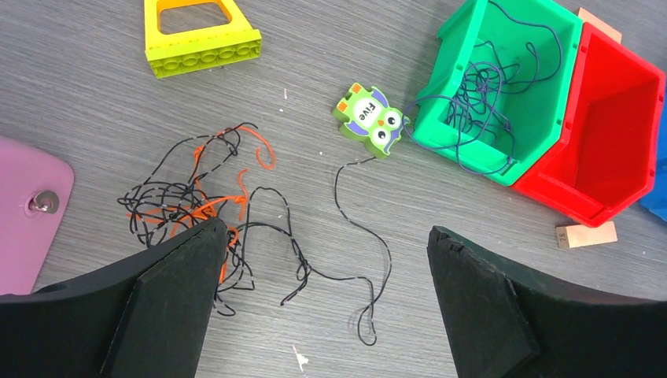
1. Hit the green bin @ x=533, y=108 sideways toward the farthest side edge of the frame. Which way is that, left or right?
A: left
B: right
A
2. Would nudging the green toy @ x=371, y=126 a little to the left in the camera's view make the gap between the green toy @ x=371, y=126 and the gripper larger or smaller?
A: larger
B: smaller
B
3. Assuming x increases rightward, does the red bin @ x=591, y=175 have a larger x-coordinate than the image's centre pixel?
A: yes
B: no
A
